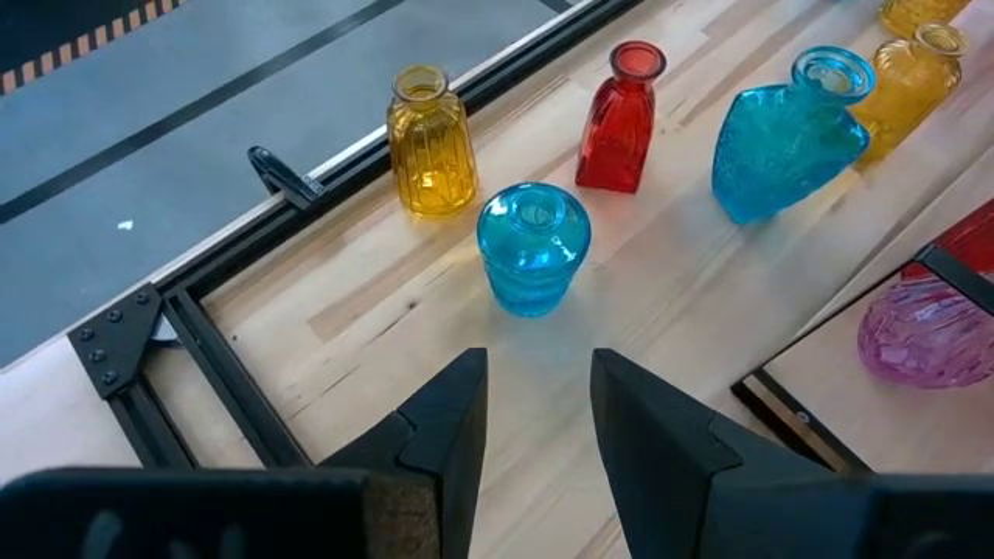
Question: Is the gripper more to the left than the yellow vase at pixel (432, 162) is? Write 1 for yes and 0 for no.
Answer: 0

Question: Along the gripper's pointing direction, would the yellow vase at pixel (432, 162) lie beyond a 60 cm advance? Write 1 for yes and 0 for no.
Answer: 0

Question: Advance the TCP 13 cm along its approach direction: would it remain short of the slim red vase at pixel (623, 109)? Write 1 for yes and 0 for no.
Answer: 1

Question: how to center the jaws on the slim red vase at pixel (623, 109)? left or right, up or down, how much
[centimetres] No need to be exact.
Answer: right 8, up 5

